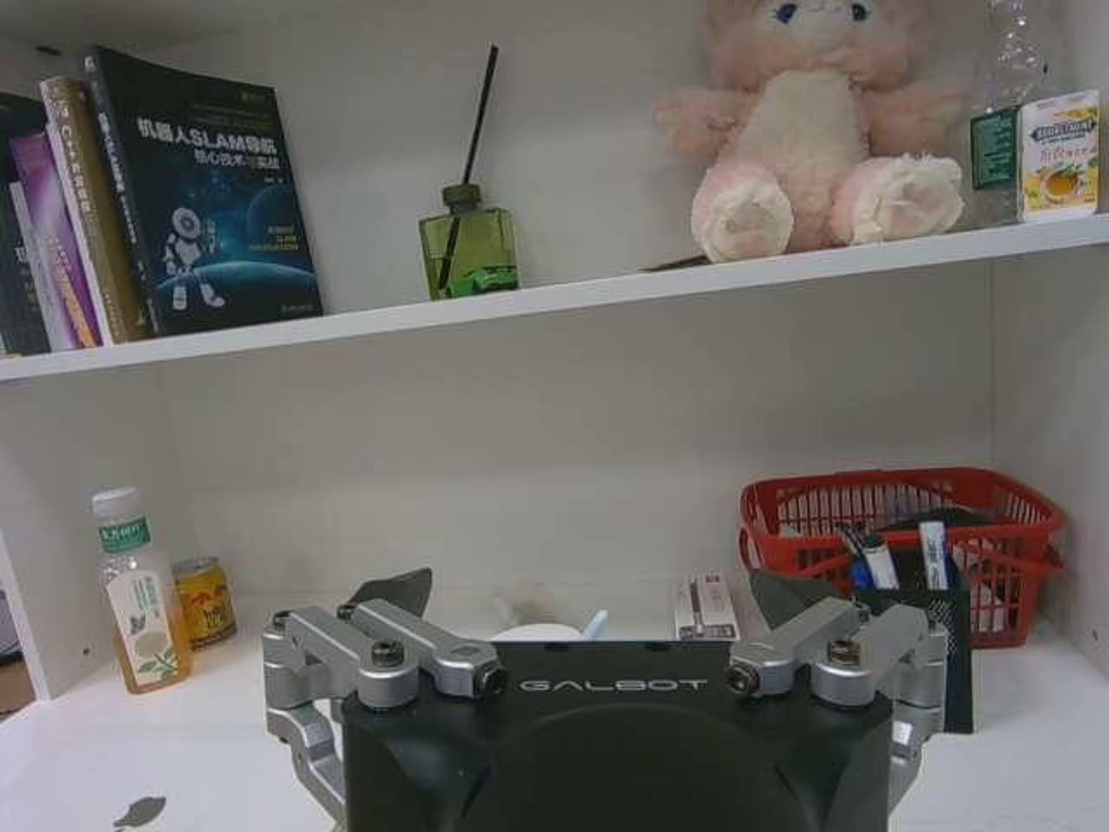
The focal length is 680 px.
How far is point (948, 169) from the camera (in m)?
0.457
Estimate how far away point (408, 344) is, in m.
0.726
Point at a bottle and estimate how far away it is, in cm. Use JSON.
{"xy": [132, 591], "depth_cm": 65.9}
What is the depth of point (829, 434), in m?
0.718
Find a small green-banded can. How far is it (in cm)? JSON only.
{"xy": [205, 600], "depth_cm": 74.8}
